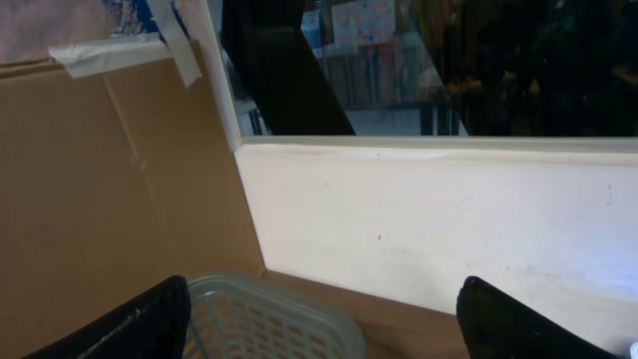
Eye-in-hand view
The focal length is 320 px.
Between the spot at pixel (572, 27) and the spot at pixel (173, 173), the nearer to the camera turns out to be the spot at pixel (572, 27).
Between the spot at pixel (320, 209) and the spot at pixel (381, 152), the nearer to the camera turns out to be the spot at pixel (381, 152).
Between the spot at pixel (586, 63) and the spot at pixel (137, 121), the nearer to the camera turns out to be the spot at pixel (586, 63).
